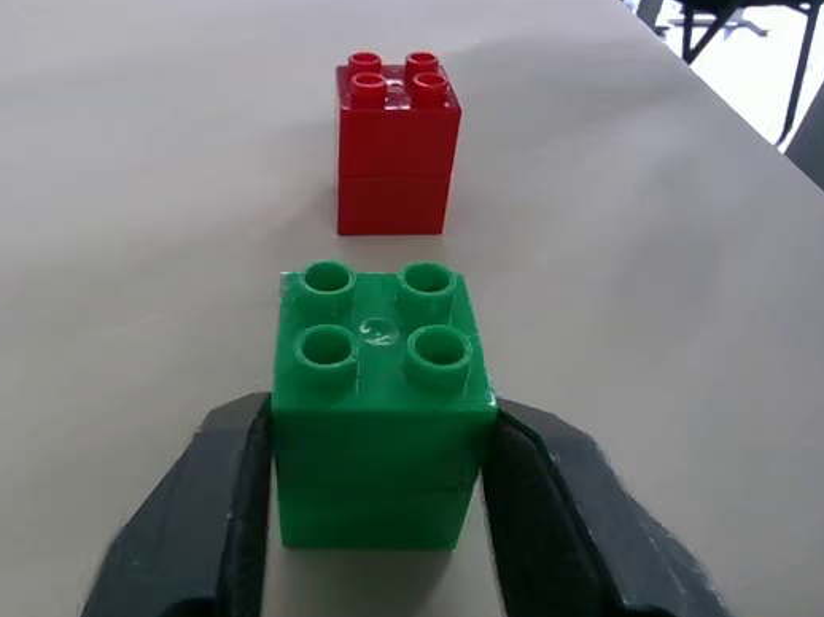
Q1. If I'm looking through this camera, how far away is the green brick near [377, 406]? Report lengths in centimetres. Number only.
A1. 8.7

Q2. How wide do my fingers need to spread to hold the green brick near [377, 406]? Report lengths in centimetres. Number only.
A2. 3.1

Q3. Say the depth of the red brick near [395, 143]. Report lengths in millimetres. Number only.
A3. 167

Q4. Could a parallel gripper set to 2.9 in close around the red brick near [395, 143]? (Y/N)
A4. Y

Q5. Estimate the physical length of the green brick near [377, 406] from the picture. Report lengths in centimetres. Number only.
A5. 4.8

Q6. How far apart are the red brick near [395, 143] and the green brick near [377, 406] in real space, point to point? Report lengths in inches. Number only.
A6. 4.1

